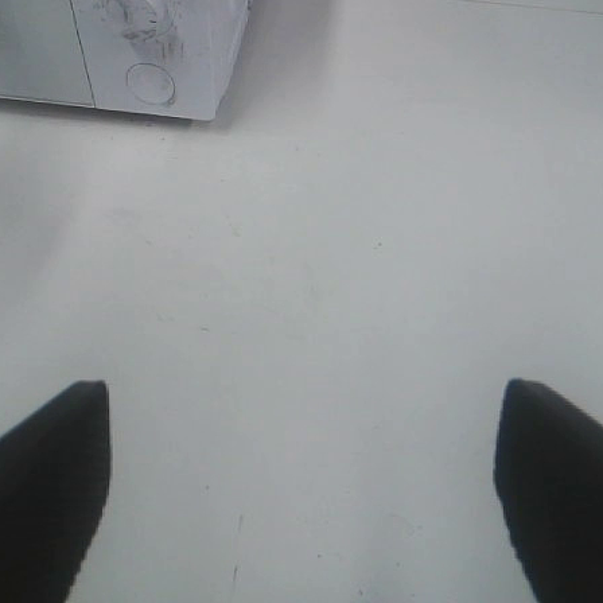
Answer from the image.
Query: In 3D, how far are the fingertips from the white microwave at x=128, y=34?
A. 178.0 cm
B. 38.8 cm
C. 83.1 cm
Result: B.
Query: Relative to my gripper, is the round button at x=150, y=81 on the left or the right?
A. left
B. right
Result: A.
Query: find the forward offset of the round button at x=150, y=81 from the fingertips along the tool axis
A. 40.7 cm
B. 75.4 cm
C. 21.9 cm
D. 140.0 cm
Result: A.
